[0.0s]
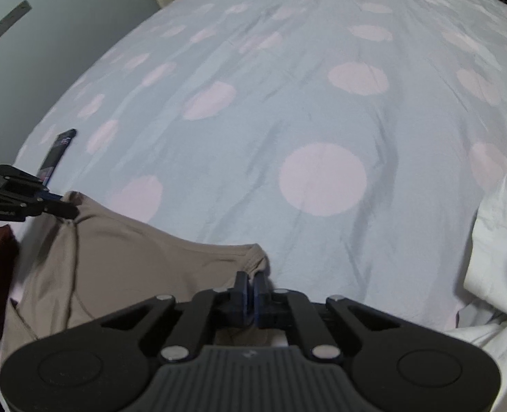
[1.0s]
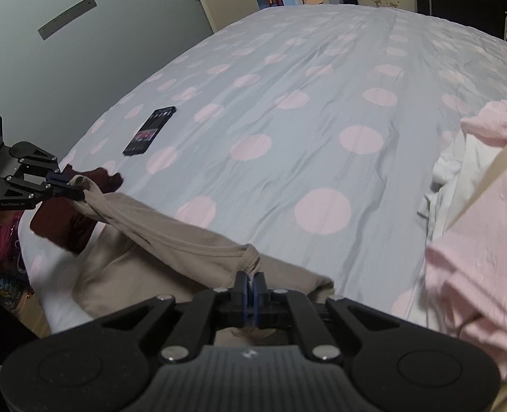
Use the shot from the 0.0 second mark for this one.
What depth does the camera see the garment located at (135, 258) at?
Roughly 19.8 centimeters.
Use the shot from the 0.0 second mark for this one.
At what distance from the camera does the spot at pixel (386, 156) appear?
Roughly 19.8 centimeters.
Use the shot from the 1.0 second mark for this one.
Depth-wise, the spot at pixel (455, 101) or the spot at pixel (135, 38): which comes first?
The spot at pixel (455, 101).
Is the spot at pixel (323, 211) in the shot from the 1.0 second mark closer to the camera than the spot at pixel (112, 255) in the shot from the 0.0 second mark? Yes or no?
No.
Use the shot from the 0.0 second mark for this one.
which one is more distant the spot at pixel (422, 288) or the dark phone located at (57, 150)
The dark phone located at (57, 150).
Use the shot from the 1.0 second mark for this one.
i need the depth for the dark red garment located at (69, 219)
Roughly 40.8 centimeters.
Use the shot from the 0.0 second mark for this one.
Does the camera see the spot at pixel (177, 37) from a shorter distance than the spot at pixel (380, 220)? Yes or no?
No.
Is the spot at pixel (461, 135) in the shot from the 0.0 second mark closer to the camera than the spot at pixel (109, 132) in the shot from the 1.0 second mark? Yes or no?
Yes.
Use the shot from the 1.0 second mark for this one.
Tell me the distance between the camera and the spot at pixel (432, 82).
Roughly 44.1 centimeters.
